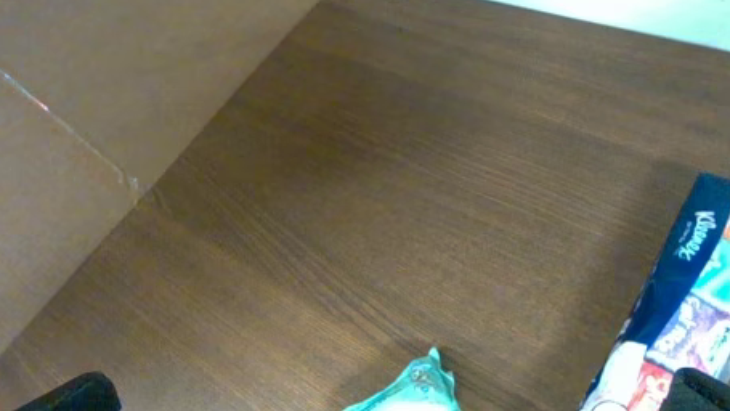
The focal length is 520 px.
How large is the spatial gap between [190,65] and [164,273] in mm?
239

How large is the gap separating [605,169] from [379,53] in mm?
311

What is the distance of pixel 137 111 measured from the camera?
0.588 meters

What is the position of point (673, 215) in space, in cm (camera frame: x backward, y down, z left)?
(-42.4, 0.9, -26.4)

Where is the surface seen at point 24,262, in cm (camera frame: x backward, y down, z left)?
(-55.2, 5.8, 34.2)

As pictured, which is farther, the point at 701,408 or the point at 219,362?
the point at 219,362

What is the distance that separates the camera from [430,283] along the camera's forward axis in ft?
1.518

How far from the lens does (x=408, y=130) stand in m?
0.564

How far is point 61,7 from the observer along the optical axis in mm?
491

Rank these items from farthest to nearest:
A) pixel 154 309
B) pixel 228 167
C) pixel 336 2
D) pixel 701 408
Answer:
pixel 336 2, pixel 228 167, pixel 154 309, pixel 701 408

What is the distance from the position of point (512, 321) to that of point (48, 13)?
1.587 feet

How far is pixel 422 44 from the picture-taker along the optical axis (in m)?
0.630

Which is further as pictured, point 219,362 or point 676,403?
point 219,362

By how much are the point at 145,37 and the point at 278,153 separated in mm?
178

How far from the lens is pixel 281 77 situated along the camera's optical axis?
0.675m

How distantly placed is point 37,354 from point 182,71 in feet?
1.100

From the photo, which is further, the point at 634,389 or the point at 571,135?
the point at 571,135

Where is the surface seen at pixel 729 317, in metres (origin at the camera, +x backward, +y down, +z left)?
(-0.317, 0.073, -0.238)

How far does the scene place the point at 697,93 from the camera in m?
0.478

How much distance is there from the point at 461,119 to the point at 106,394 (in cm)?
49.9

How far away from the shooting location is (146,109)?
0.595 m

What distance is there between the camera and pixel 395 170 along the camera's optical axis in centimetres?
54.1

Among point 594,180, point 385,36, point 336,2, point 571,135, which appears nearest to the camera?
point 594,180
